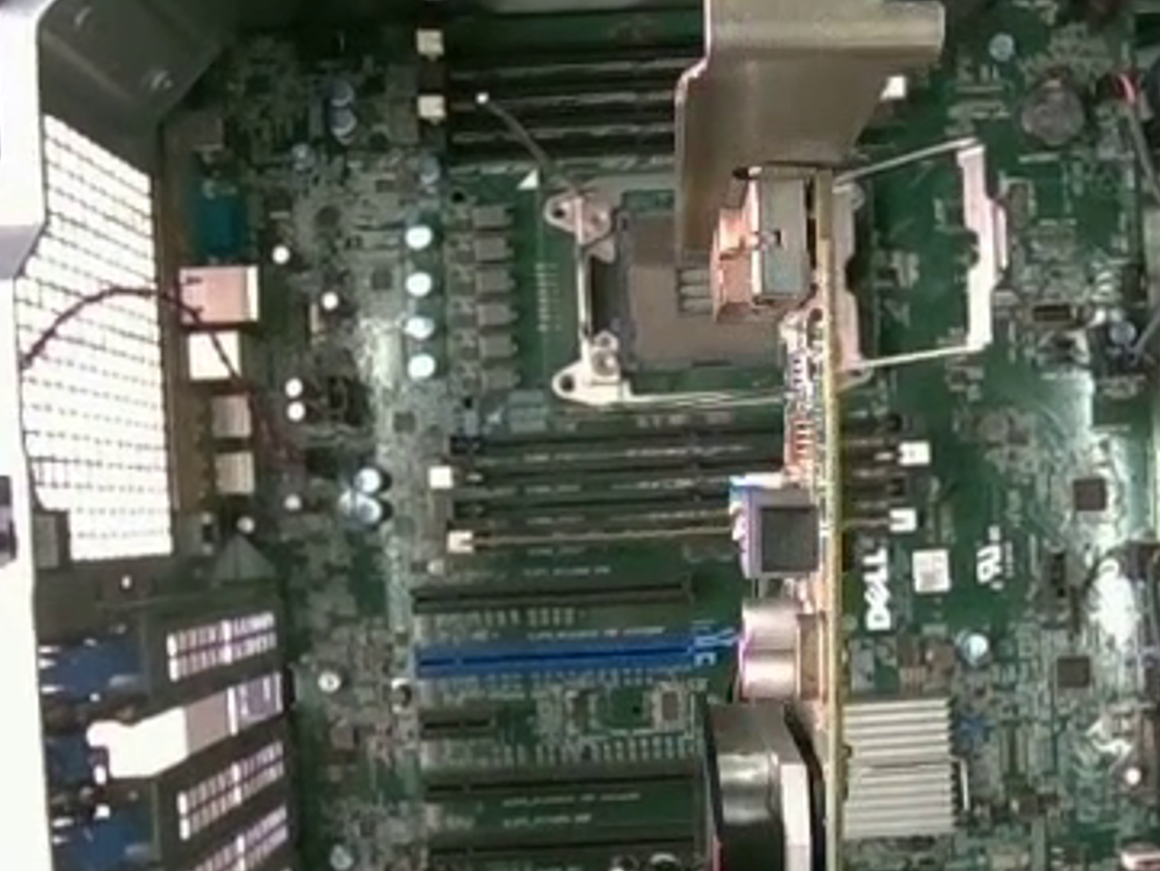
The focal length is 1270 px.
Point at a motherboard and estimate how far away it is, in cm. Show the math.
Pixel: (502, 445)
Opposite edges: (218, 533), (1147, 462)
Apparent size = sqrt((1147 - 218)**2 + (533 - 462)**2) = 932 px
Physical size ~ 30.2 cm
Depth = focal length * physical size / apparent size = 1270 * 30.2 / 932 = 41.2 cm
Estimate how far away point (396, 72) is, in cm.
40.9
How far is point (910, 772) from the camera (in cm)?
41.3
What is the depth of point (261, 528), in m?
0.411
